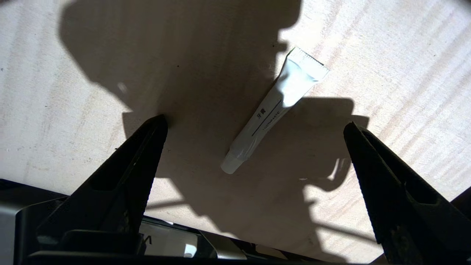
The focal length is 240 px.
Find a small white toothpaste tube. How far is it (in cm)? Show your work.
Pixel: (272, 110)
Endpoints: (230, 145), (313, 57)
Size in the image = √((313 − 230)² + (145 − 57)²) = 121 px
True size ≈ 5.9 cm
Distance from the camera = focal length × true size ÷ size in the image = 240 × 5.9 ÷ 121 = 11.7 cm
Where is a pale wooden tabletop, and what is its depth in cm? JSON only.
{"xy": [55, 110], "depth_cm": 11.8}
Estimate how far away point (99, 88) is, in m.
0.11
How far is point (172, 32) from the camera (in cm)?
9.8
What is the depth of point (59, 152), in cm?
13.2
